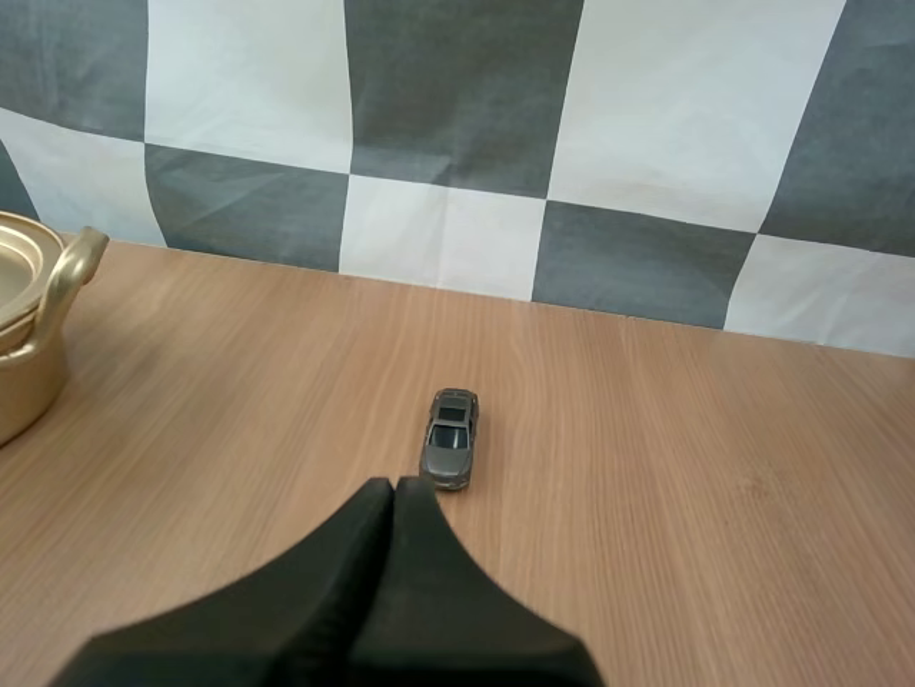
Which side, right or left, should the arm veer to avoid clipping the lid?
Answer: right
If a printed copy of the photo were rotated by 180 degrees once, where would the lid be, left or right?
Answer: right
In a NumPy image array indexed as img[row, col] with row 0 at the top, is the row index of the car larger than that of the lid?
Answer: yes
